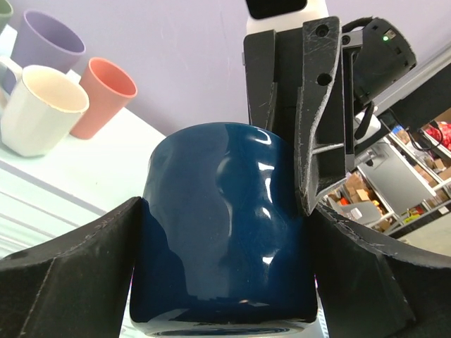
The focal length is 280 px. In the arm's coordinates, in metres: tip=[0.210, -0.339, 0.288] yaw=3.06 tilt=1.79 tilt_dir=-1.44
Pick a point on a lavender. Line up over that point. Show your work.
Lavender: pixel (46, 44)
Going straight down, the gripper lands at: (224, 203)
Offset right in the image: about -0.211 m
Offset up in the image: about 0.305 m
Image right, in the arm's axes = (cos(yaw), sin(yaw)) = (cos(3.06), sin(3.06)) = (-0.997, 0.082)
Image up, in the arm's axes = (-sin(yaw), cos(yaw)) = (-0.082, -0.997)
Move = offset right * image right + offset up * image up = -0.211 * (-0.997, 0.082) + 0.305 * (-0.082, -0.997) = (0.185, -0.321) m
Target = tip + move = (0.210, -0.339) + (0.185, -0.321) = (0.395, -0.660) m
Distance to move = sqrt(0.185^2 + (-0.321)^2) = 0.370 m
Lined up to begin with (within 0.02 m)? 0.370 >= 0.02, so no
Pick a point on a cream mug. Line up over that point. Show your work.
Cream mug: pixel (39, 109)
Going straight down, the gripper lands at: (224, 203)
Offset right in the image: about -0.152 m
Offset up in the image: about 0.207 m
Image right, in the arm's axes = (cos(yaw), sin(yaw)) = (cos(3.06), sin(3.06)) = (-0.997, 0.082)
Image up, in the arm's axes = (-sin(yaw), cos(yaw)) = (-0.082, -0.997)
Move = offset right * image right + offset up * image up = -0.152 * (-0.997, 0.082) + 0.207 * (-0.082, -0.997) = (0.135, -0.219) m
Target = tip + move = (0.210, -0.339) + (0.135, -0.219) = (0.345, -0.558) m
Distance to move = sqrt(0.135^2 + (-0.219)^2) = 0.257 m
Lined up to begin with (within 0.02 m)? 0.257 >= 0.02, so no
